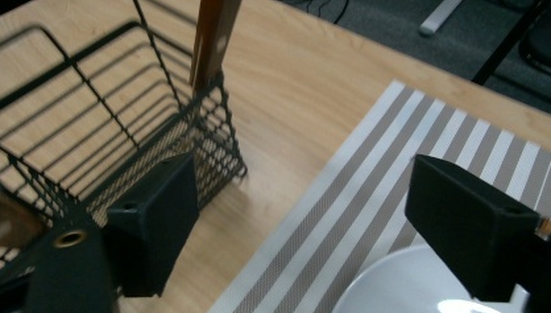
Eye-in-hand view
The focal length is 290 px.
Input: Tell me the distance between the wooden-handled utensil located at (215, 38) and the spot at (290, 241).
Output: about 16.7 cm
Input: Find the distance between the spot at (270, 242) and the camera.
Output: about 23.1 cm
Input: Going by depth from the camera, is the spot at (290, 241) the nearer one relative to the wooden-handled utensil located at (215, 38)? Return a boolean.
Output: false
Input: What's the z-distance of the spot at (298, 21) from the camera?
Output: about 38.6 cm
